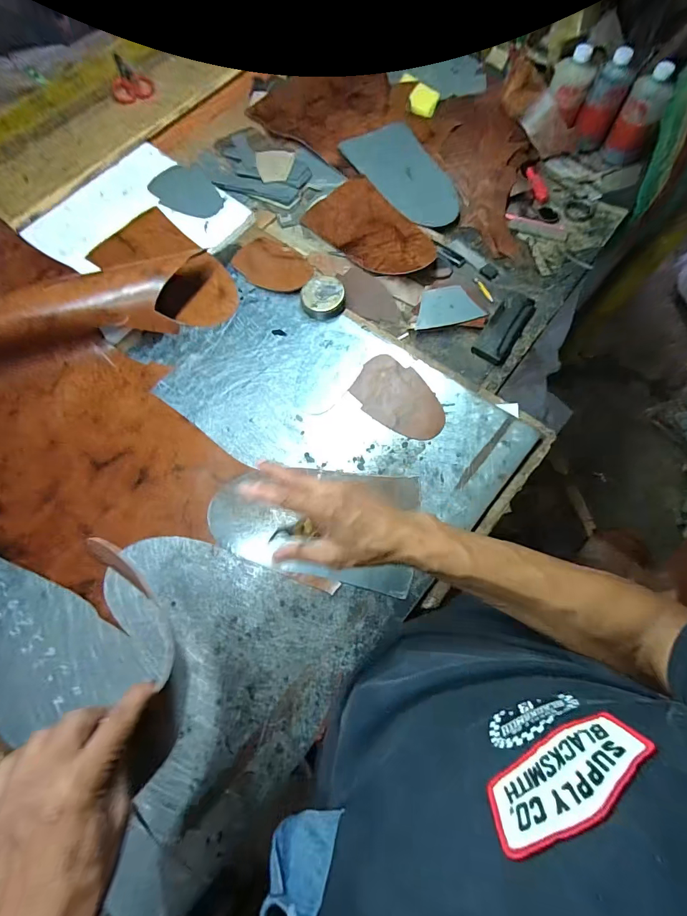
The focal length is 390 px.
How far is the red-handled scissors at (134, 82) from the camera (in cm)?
85.8
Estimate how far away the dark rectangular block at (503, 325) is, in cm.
67.8
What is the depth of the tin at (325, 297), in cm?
68.5
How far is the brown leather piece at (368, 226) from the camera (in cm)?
77.1
